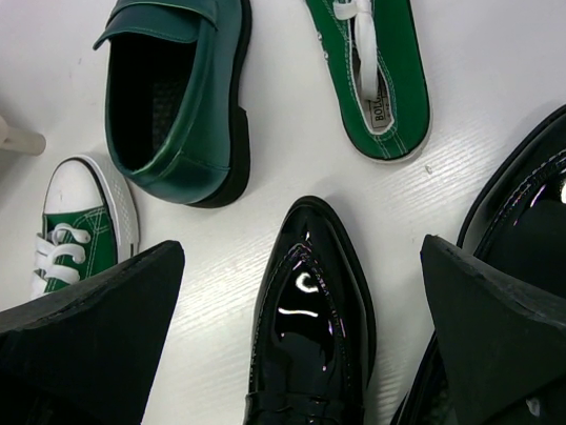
Horizontal side of the fingertips where the teal dress shoe seen at [177, 33] appears: left
Moving the black dress shoe seen at [315, 339] over to the teal dress shoe seen at [177, 33] requires a horizontal shift in the frame to the left.
Toward the teal dress shoe seen at [177, 33], the black dress shoe seen at [315, 339] must move in the image in this vertical direction: up.
